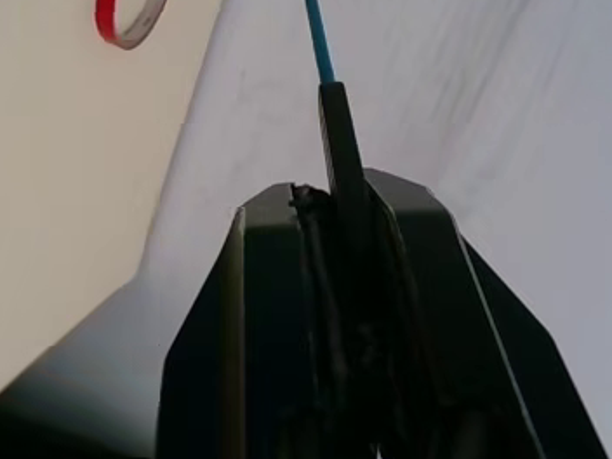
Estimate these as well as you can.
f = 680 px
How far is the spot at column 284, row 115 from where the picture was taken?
27.0 in

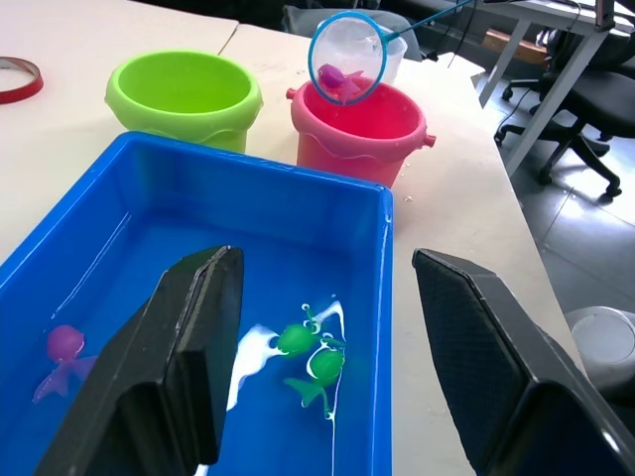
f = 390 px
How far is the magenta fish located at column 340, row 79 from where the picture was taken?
13.2 in

